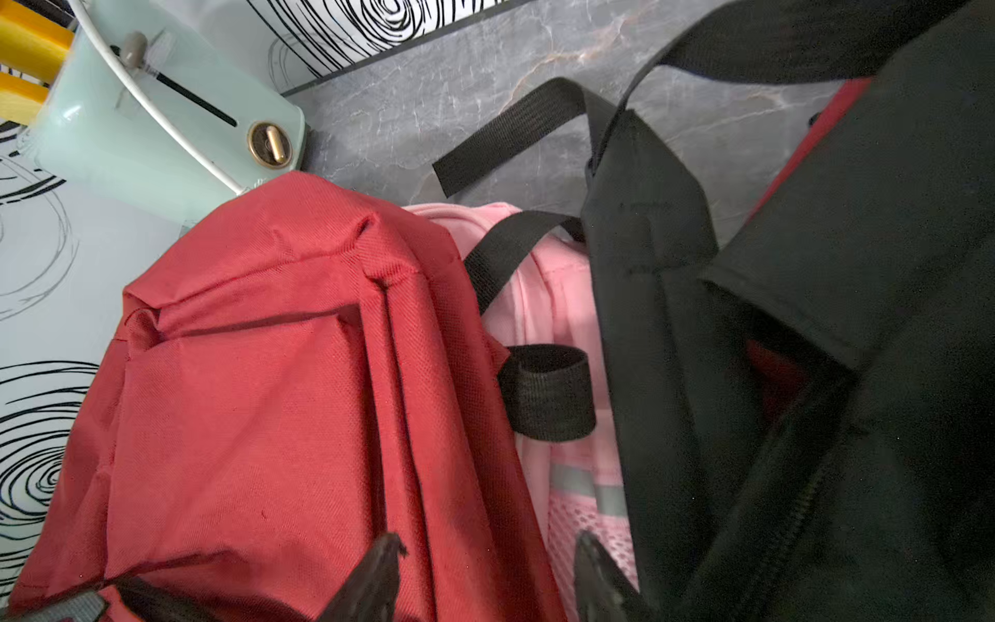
1. Fingertips: closer than 4.2cm to the black backpack at pixel 862,323?
no
2. Fingertips: closer than 3.8cm to the pink backpack at pixel 565,301?
no
